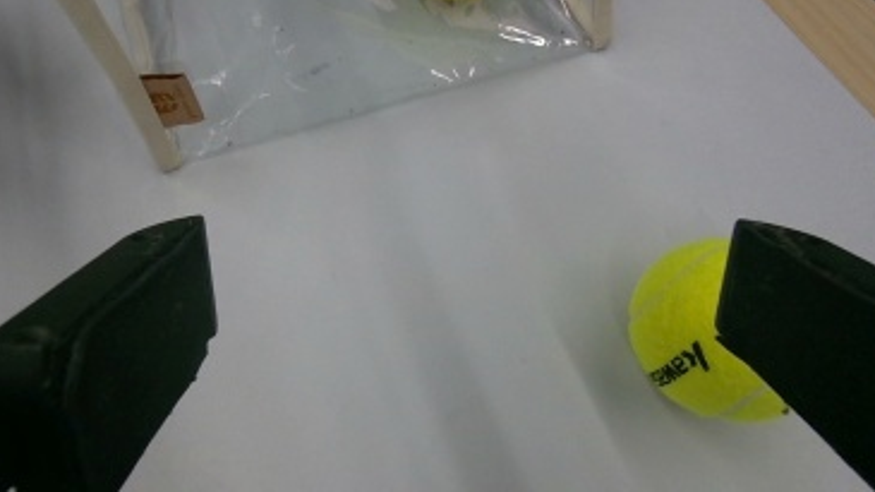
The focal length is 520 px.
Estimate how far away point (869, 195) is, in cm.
25.8
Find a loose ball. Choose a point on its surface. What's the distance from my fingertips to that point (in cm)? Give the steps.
Where the fingertips would meet: at (462, 234), depth ≈ 11.2 cm
Loose ball: at (698, 337), depth ≈ 17.1 cm
Ahead = object depth - fingertip depth = 17.1 - 11.2 = 5.9 cm
Right of the fingertips ≈ 8.3 cm
Down from the fingertips ≈ 3.8 cm
Straight-line distance = √(ahead² + right² + down²) = √(5.9² + 8.3² + 3.8²) = 10.9 cm
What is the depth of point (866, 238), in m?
0.248
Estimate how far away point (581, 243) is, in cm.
24.3
